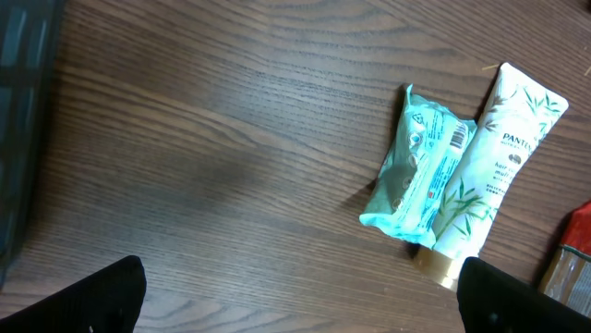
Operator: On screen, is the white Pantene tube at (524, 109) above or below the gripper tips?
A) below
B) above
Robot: B
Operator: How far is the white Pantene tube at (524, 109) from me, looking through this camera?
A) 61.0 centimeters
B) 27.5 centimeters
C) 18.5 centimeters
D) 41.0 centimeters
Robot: B
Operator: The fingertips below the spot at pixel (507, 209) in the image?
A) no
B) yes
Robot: B
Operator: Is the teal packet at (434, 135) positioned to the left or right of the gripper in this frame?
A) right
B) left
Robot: A
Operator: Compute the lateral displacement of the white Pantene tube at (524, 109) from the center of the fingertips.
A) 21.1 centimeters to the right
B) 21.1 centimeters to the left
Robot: A
